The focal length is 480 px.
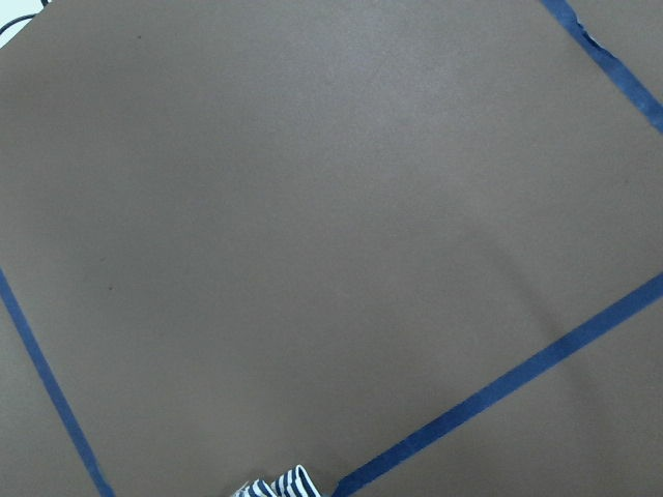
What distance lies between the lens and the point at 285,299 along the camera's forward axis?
0.292 m

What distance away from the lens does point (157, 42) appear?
335 mm

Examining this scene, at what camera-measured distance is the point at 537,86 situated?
270 millimetres

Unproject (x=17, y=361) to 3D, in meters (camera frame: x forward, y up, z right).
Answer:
(0.332, -0.080, -0.219)

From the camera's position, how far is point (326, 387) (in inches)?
11.04

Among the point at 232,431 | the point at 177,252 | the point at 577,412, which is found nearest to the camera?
the point at 577,412

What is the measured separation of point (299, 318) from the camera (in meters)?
0.288

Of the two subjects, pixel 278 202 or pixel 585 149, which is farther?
pixel 278 202

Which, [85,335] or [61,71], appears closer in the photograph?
[85,335]

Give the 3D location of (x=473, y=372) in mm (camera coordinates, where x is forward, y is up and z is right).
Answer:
(263, -69, 77)

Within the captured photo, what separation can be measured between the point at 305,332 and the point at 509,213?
0.446 feet

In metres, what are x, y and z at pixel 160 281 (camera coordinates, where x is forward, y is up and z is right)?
(0.313, -0.022, -0.113)

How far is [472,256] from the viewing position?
0.884 feet

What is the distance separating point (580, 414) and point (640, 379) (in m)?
0.035

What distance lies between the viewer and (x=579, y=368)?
25.0cm

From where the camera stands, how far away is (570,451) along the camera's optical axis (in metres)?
0.247

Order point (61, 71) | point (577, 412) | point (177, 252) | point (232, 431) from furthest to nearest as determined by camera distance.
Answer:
point (61, 71), point (177, 252), point (232, 431), point (577, 412)

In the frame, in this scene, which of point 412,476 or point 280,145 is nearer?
point 412,476

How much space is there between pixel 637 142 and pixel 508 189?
0.229 feet

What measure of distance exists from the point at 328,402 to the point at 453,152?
0.162 metres

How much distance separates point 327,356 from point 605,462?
154 mm

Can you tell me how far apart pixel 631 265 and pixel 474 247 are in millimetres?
79

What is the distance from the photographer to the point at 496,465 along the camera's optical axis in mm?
254
